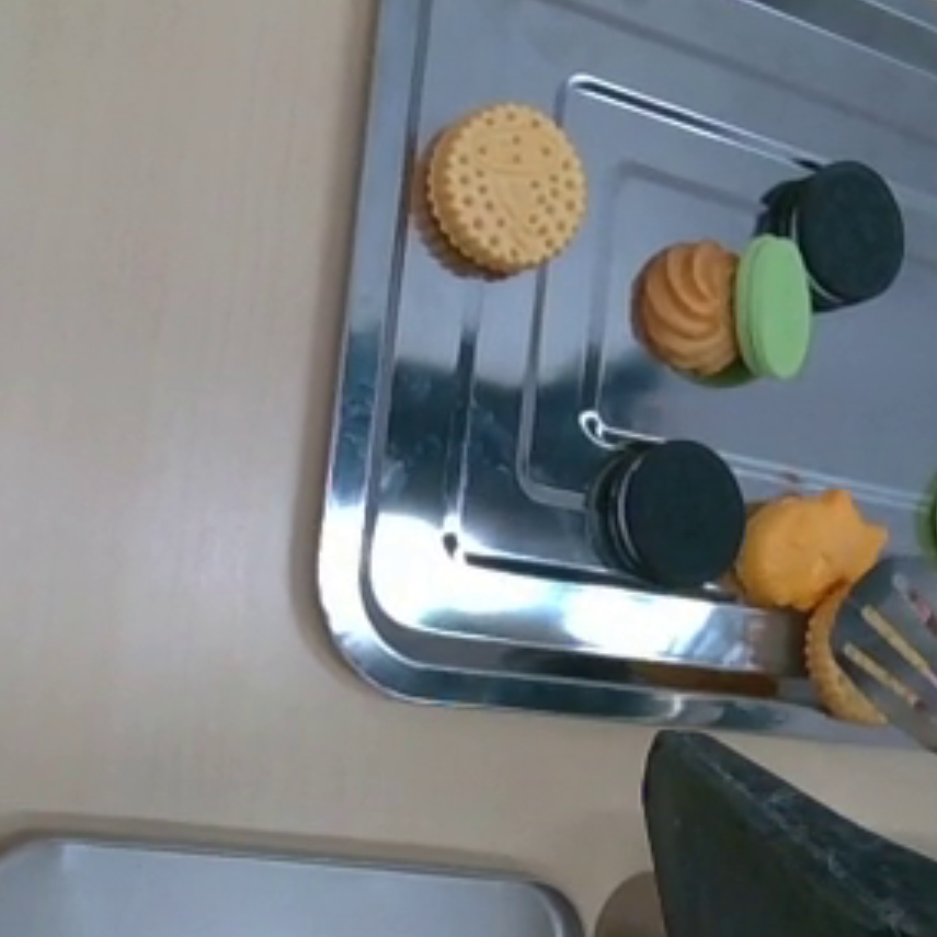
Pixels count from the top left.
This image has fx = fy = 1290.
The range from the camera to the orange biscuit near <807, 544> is 41.6cm.
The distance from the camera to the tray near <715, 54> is 41.6cm.
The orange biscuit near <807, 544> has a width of 4.7cm.
